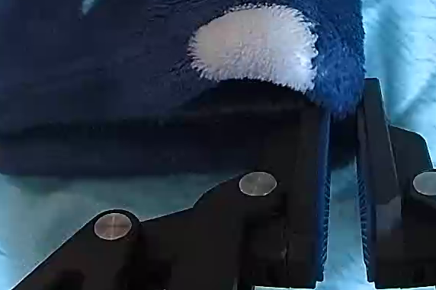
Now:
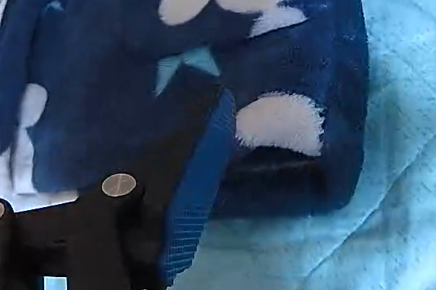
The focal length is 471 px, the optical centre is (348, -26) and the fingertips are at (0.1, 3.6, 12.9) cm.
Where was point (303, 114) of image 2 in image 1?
[286, 32]
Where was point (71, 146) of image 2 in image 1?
out of view
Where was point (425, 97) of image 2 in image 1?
[429, 15]
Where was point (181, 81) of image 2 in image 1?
out of view
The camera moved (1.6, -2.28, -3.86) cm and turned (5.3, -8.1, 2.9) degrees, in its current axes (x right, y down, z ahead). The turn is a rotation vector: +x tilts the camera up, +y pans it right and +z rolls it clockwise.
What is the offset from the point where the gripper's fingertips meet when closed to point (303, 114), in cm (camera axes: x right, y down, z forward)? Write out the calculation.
Same point in image 1: (286, 32)
Lens distortion: small
Without the rotation = (286, 32) rotated by (-5.3, 8.1, -2.9) degrees = (357, 78)
Disparity in x = 357 - 303 = 54 px
Pixels from centre = 357 - 348 = 9 px
Depth = (focal length · move right - pixels from centre · move ahead) / disparity = (471 · 1.6 - 9 · (-3.86)) / 54 = (753.6 - (-34.74)) / 54 = 788.34 / 54 = 14.6 cm
Right of the camera ≈ -1.5 cm
Down from the camera ≈ 4.5 cm
Offset = (right, down, depth) - fingertips = (-1.5, 4.5, 14.6) - (0.1, 3.6, 12.9) = (-1.6, 0.9, 1.7) cm
Would closing now pinch that exact spot? maybe
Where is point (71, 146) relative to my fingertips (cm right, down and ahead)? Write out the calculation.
Same point in image 1: out of view, so can't triangulate
Depth ≈ 19.4 cm
Right of the camera ≈ -13.8 cm
Down from the camera ≈ 8.6 cm
Offset = (right, down, depth) - fingertips = (-13.8, 8.6, 19.4) - (0.1, 3.6, 12.9) = (-13.9, 5.0, 6.5) cm
Would closing now pinch that exact spot? no
